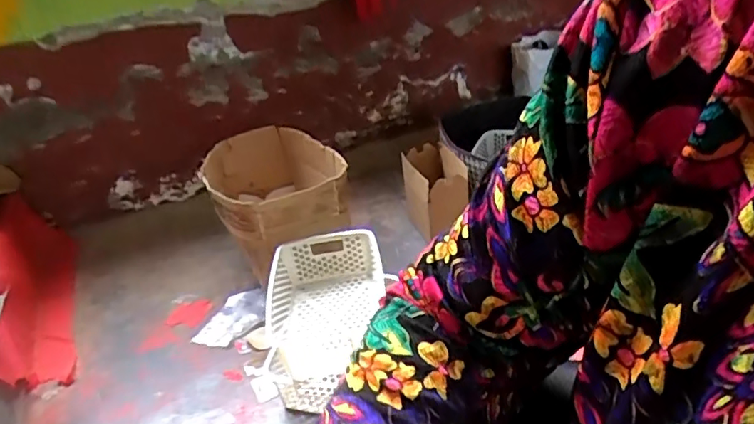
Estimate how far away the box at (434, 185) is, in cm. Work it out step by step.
Endpoints: (425, 143), (436, 235)
Physical size ~ 23.8 cm
Size in pixels = sqrt((436 - 425)**2 + (235 - 143)**2) = 93 px
Focal length ~ 550 px
Distance = focal length * physical size / size in pixels = 550 * 23.8 / 93 = 140.8 cm
